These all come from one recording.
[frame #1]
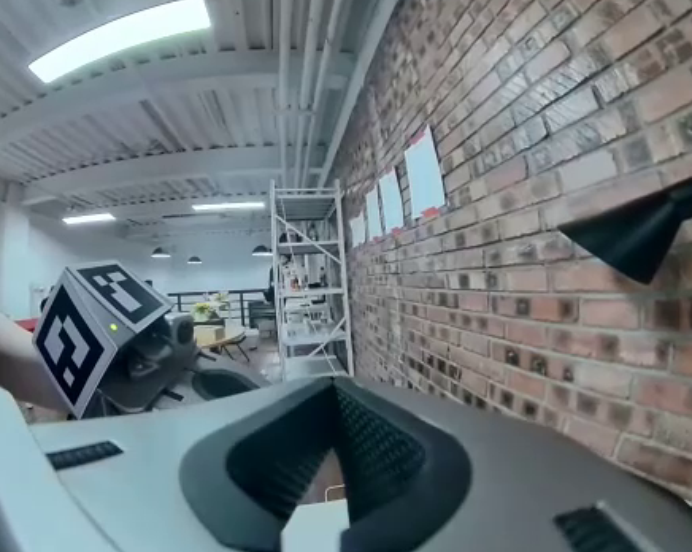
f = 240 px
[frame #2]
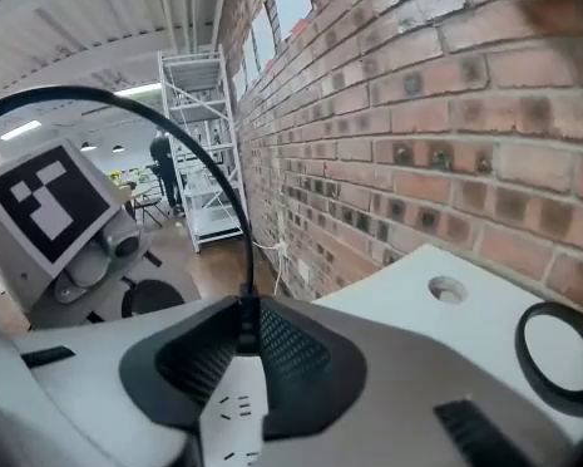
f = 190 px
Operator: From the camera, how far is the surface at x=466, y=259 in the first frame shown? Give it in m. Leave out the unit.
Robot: 0.661
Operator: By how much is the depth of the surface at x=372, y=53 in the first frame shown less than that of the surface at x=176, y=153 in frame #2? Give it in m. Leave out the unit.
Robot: 0.299
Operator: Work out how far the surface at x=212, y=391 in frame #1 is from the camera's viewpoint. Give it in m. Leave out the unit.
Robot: 0.156
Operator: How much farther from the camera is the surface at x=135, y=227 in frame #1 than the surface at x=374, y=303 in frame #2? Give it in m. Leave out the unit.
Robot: 3.262
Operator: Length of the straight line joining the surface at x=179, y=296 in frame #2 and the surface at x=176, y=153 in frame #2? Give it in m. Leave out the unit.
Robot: 1.706
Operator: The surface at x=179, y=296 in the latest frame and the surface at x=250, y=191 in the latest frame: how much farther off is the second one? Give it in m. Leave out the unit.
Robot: 1.472
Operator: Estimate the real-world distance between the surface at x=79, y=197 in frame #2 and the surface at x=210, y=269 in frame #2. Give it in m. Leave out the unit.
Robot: 1.624
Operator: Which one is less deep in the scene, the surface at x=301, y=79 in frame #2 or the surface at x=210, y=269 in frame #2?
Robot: surface at x=301, y=79 in frame #2
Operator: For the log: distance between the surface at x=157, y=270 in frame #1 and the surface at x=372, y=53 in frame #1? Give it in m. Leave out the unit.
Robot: 4.621
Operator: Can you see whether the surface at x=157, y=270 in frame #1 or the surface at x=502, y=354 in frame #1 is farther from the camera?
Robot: surface at x=157, y=270 in frame #1
